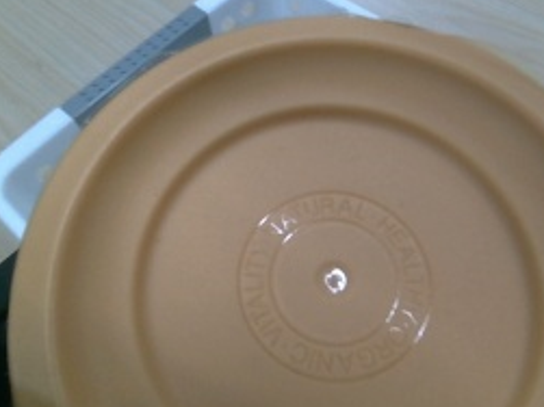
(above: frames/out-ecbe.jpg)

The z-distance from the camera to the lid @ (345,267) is 0.07m.
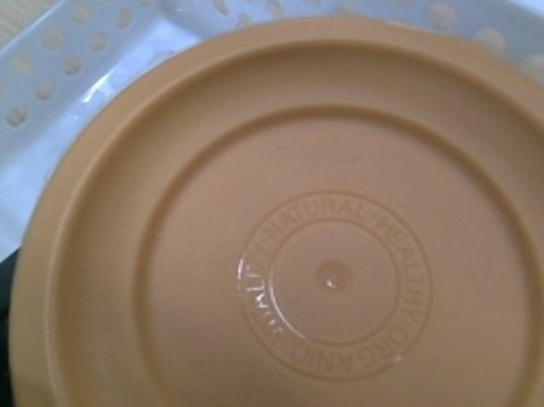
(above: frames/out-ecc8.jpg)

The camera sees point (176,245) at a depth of 0.07m.
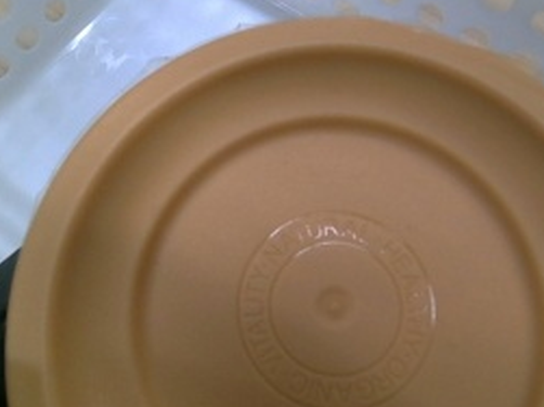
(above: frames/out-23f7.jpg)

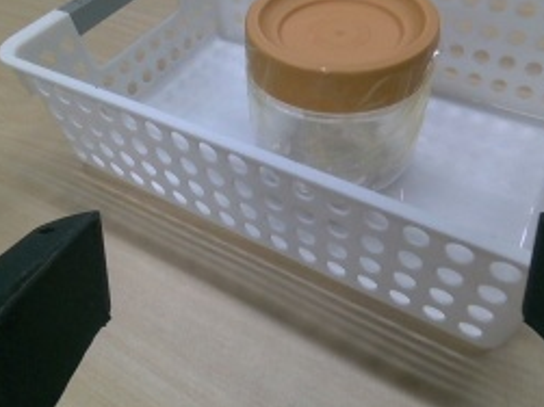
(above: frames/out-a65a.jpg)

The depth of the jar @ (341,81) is 0.17m.
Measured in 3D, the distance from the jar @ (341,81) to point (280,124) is 0.04m.
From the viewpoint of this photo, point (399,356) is 0.19m away.
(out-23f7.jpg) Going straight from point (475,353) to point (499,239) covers 0.02m.
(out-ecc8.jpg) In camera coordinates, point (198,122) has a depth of 0.08m.
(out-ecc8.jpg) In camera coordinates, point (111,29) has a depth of 0.19m.
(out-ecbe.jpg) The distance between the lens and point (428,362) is 0.07m.
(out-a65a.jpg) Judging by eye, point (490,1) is 0.24m from the camera.
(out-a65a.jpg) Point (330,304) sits 0.21m from the camera.
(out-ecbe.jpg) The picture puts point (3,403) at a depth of 0.07m.
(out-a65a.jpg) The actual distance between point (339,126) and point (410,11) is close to 0.06m.
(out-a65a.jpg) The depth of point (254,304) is 0.21m.
